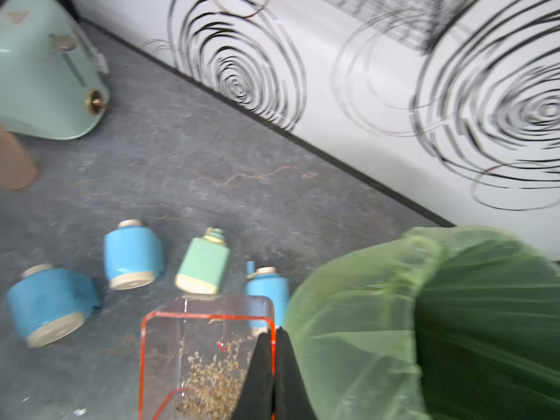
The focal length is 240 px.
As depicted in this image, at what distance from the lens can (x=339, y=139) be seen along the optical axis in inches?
20.04

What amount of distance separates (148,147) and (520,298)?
1.819ft

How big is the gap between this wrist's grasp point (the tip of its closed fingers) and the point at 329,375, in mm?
115

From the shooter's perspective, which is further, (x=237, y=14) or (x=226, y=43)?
(x=226, y=43)

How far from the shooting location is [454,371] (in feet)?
0.974

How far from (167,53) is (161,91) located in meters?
0.103

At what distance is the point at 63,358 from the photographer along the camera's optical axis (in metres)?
0.296

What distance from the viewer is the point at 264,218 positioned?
433 millimetres

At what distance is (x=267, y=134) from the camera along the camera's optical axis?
50.6 centimetres

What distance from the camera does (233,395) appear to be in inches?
3.24

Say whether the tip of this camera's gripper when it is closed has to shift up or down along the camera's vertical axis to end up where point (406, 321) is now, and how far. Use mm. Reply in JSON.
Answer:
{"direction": "down", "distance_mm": 20}

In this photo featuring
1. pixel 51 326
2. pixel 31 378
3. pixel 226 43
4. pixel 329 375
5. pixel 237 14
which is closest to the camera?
pixel 329 375

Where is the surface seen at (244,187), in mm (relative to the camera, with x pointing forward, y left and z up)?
(447, 68, 40)

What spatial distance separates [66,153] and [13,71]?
13.7 cm

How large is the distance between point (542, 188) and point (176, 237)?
24.31 inches

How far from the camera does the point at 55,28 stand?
30.0 cm

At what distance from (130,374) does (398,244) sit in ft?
1.193

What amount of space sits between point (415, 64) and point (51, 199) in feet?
1.951

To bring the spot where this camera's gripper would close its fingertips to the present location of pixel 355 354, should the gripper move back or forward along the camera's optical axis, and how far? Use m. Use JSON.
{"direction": "forward", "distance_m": 0.073}

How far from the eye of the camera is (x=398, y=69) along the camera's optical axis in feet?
1.197

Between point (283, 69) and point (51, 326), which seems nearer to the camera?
point (51, 326)

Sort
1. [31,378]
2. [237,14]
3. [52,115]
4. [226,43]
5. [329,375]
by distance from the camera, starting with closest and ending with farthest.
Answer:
1. [329,375]
2. [31,378]
3. [52,115]
4. [237,14]
5. [226,43]

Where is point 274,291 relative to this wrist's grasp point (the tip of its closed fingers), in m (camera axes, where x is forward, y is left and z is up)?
(0.210, 0.005, -0.048)

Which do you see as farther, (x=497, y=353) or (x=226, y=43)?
(x=226, y=43)

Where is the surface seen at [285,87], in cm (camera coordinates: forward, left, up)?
(47.0, -1.0, 22.9)

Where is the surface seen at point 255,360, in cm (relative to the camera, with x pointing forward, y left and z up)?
(7.6, 0.8, -4.5)

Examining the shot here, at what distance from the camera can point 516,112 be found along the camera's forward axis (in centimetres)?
34.6
